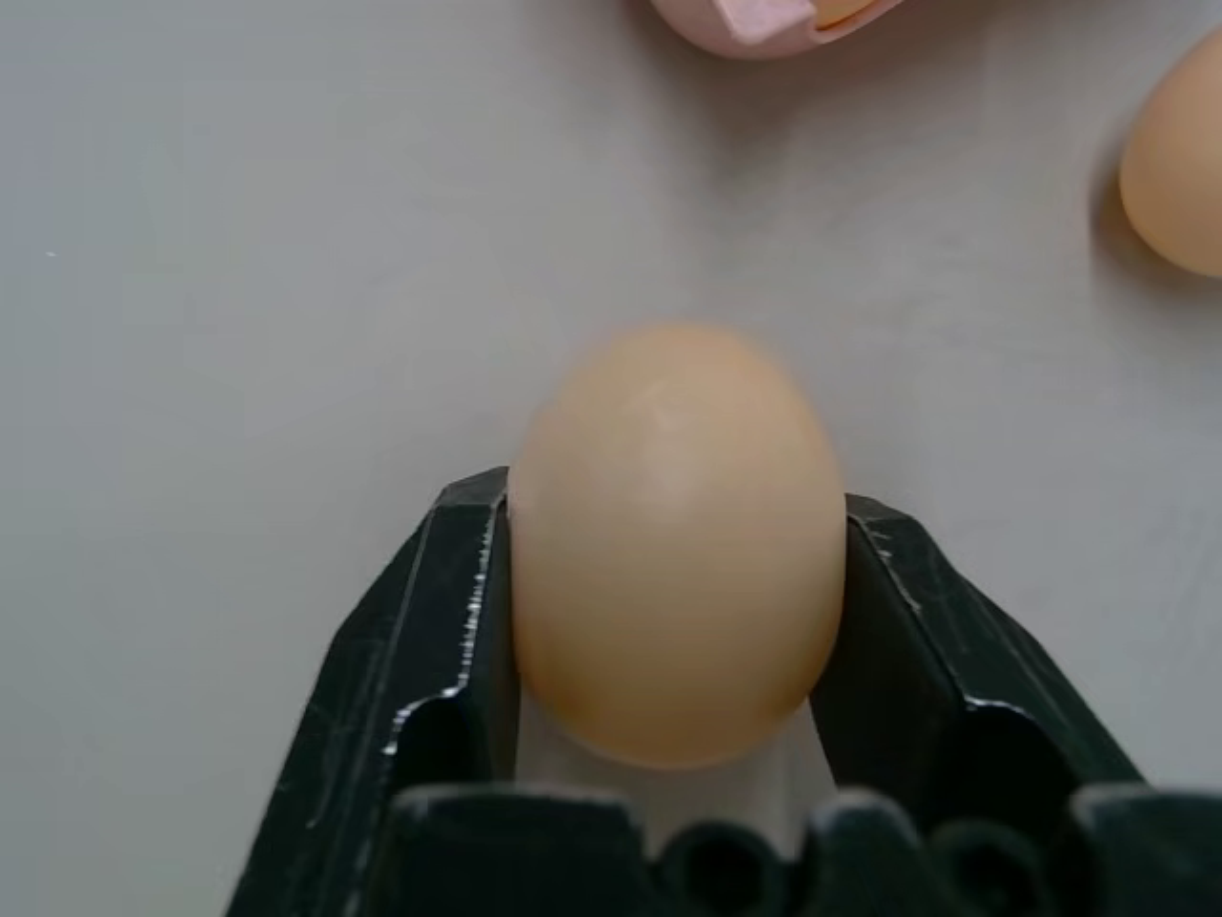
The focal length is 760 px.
- Can you tell whether the loose egg at pixel 673,518 is broader than 20 mm? Answer yes or no.
= Yes.
- What is the distance between the camera and the loose egg at pixel 673,518, in millimetres? No need to be exact.
= 70
